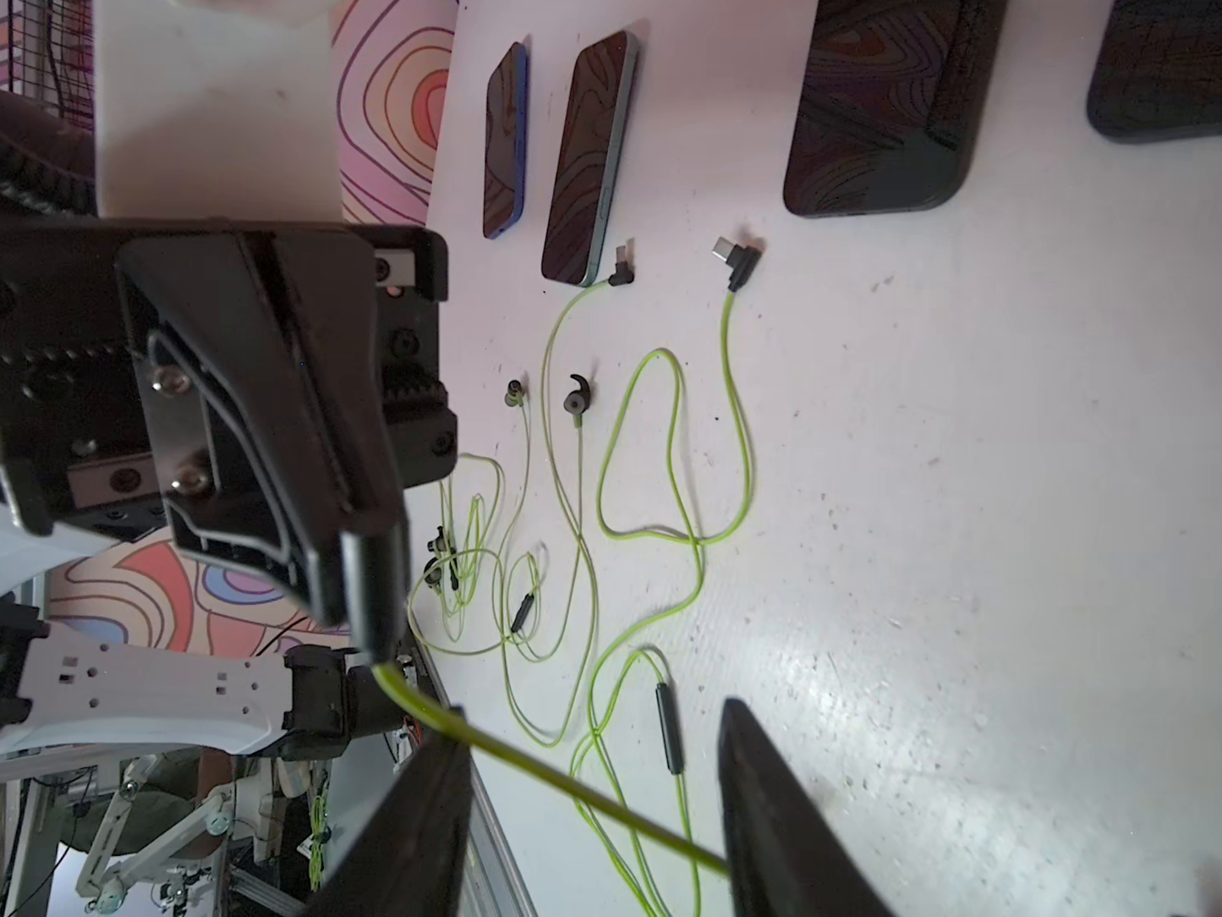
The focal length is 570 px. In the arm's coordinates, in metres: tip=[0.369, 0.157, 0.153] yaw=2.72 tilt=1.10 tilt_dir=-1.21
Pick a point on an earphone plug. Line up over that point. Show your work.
Earphone plug: pixel (375, 613)
Spot straight below the gripper: (980, 651)
Gap right in the picture: about -0.013 m
Gap up in the picture: about 0.019 m
Picture right, in the arm's axes = (cos(yaw), sin(yaw)) = (cos(2.72), sin(2.72)) = (-0.912, 0.409)
Picture up, in the arm's axes = (-sin(yaw), cos(yaw)) = (-0.409, -0.912)
Move = gap right * picture right + gap up * picture up = -0.013 * (-0.912, 0.409) + 0.019 * (-0.409, -0.912) = (0.004, -0.023) m
Target = tip + move = (0.369, 0.157) + (0.004, -0.023) = (0.373, 0.134) m
Length of the move = sqrt(0.004^2 + (-0.023)^2) = 0.023 m
Already lined up (within 0.02 m)? 0.023 >= 0.02, so no
